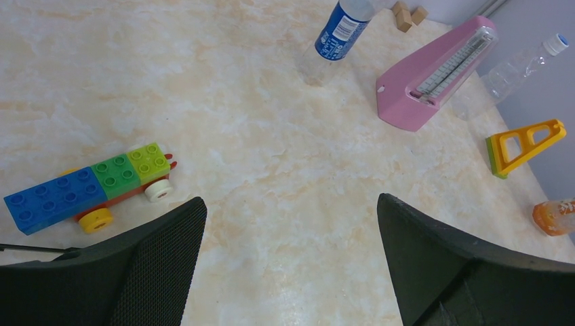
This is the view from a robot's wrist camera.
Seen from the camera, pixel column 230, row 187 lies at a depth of 37.0 cm.
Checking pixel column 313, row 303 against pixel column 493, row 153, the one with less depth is pixel column 313, row 303.
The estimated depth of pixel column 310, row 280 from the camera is 36.1 cm.
